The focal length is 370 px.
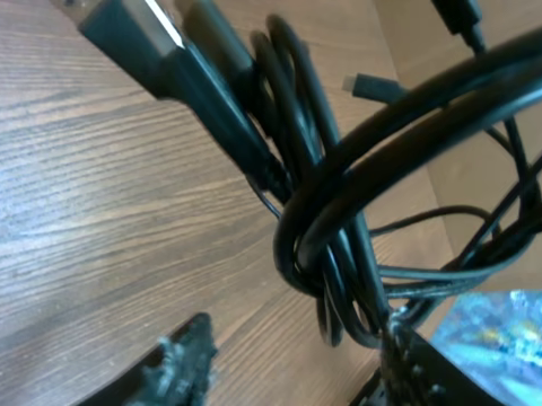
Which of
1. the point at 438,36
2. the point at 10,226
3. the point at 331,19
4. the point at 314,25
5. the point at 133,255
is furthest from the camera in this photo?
the point at 438,36

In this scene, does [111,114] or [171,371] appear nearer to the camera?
[171,371]

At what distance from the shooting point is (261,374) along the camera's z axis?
17.46 inches

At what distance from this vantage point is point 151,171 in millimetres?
406

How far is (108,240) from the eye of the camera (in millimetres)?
362

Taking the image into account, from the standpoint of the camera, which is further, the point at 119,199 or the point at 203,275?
the point at 203,275

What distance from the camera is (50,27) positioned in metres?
0.369

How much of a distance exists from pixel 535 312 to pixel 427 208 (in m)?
0.362

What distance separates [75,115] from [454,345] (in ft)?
3.464

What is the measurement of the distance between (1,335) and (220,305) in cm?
19.8

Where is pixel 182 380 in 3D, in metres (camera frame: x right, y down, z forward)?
(-0.016, 0.033, 0.069)

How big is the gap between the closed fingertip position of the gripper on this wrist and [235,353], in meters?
0.363

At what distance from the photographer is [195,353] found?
0.077 m

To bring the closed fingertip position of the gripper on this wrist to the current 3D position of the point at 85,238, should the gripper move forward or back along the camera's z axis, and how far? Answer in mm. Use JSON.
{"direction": "forward", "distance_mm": 254}

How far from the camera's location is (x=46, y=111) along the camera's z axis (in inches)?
13.80

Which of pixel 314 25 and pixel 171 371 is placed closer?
pixel 171 371

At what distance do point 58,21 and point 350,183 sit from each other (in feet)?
1.338

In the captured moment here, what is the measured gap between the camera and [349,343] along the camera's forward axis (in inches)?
22.07

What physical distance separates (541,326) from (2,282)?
1.028 metres

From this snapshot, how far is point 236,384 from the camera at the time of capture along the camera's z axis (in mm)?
419

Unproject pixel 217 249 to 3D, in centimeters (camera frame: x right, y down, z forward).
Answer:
(-6.2, 5.5, 43.9)

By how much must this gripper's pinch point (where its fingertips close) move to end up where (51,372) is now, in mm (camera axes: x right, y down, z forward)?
(-184, 104, 216)

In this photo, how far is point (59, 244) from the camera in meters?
0.334

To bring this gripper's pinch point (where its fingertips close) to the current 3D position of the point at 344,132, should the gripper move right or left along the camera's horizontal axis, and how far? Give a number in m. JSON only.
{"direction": "right", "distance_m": 0.133}

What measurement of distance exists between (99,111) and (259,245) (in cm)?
23.7

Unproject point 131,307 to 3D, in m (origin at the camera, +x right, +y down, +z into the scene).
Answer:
(-0.132, 0.100, 0.362)

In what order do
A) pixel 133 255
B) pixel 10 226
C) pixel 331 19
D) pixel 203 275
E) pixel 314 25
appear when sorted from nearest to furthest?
pixel 10 226 → pixel 133 255 → pixel 203 275 → pixel 314 25 → pixel 331 19
